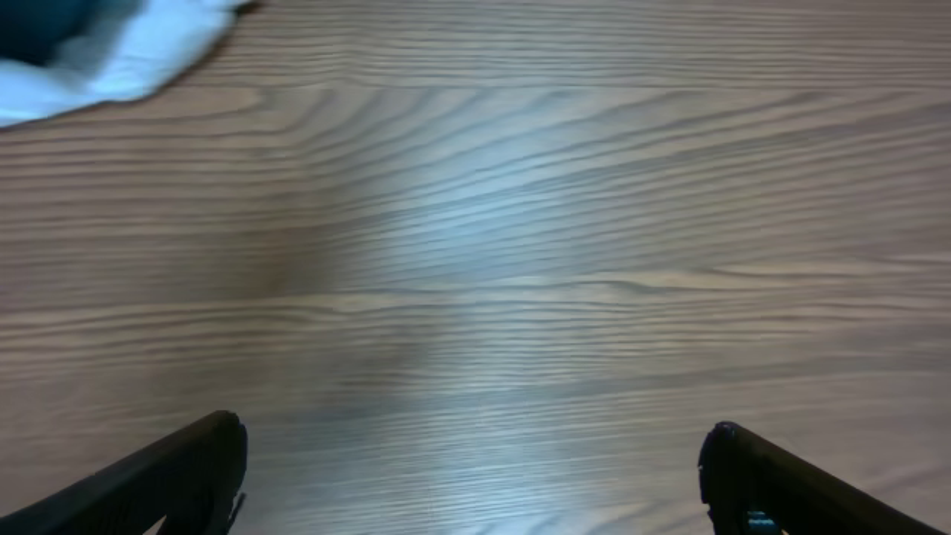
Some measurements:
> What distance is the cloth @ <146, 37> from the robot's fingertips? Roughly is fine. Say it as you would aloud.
Twenty-six centimetres
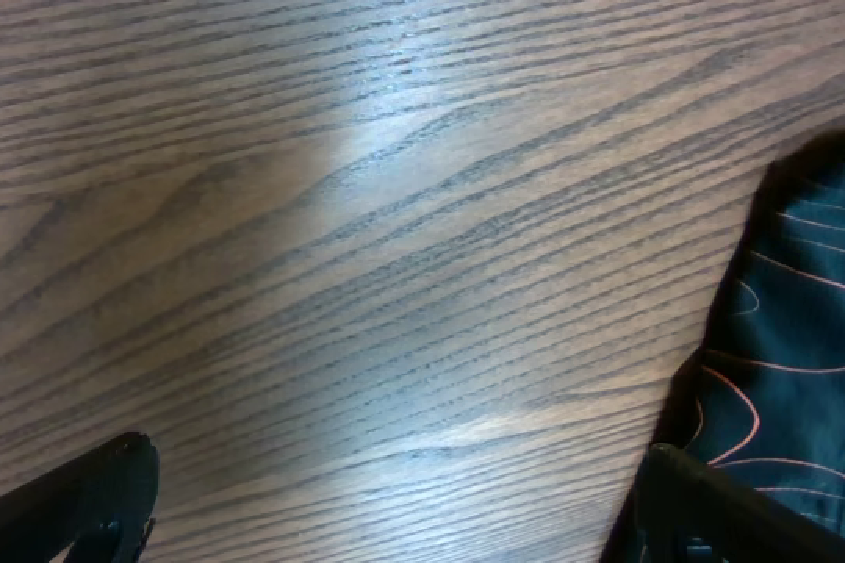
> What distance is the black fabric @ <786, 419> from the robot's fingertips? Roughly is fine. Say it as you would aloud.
Twenty-two centimetres
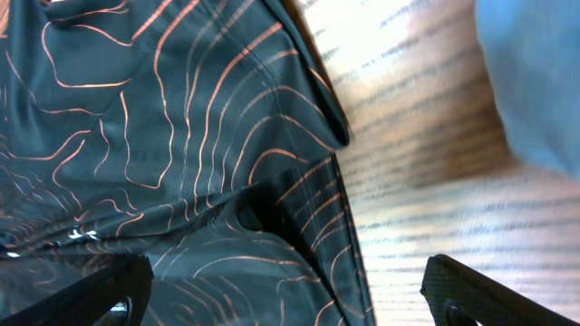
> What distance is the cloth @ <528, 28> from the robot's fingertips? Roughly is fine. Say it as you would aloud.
Nine centimetres
